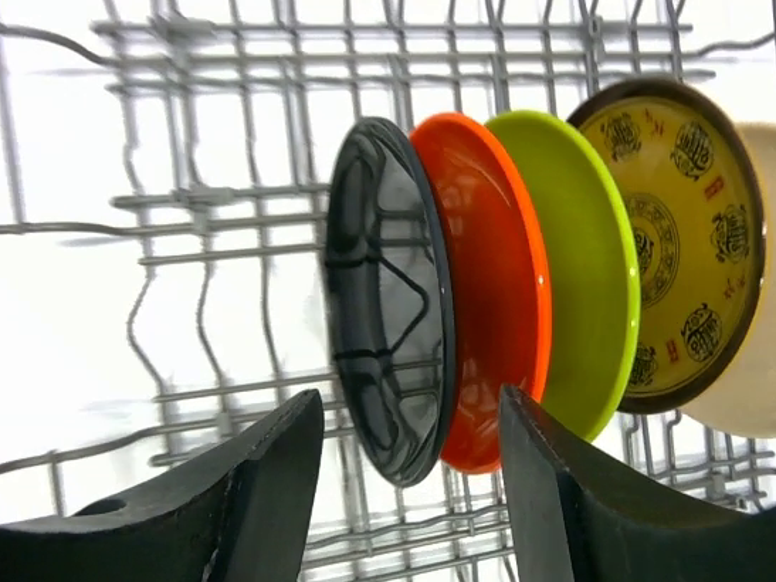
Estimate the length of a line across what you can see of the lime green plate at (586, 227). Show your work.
Physical size ≈ 11.5 cm
Edge pixels: (546, 113), (607, 421)
Size in the image = √((607 - 546)² + (421 - 113)²) = 314 px
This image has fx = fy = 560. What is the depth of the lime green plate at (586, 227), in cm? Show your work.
Distance from the camera = focal length · physical size / size in the image = 560 · 11.5 / 314 = 20.5 cm
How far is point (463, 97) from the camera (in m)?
0.314
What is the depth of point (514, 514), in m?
0.118
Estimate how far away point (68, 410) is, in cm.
27.6
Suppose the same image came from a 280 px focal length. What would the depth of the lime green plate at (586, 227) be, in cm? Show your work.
Distance from the camera = focal length · physical size / size in the image = 280 · 11.5 / 314 = 10.3 cm
